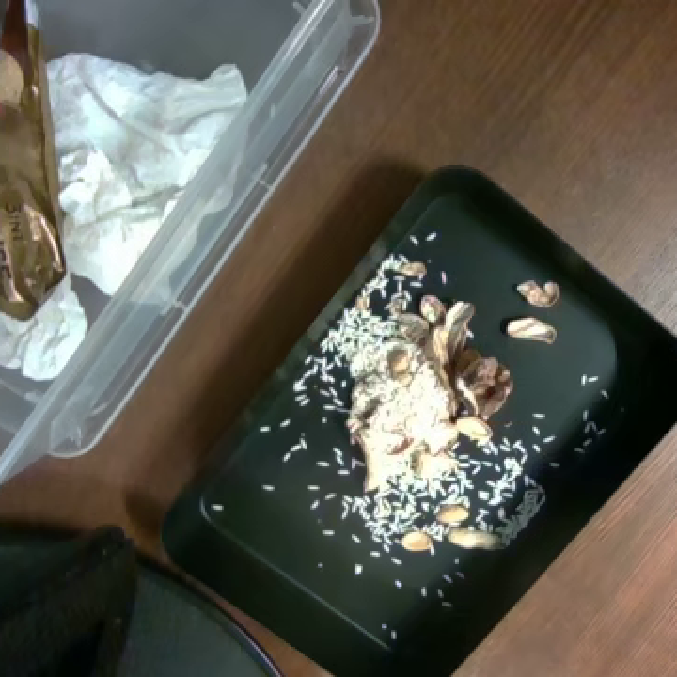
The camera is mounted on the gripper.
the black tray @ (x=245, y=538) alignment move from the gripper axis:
Left: 11.1 centimeters; down: 19.9 centimeters.
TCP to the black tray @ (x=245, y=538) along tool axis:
21.9 centimeters.
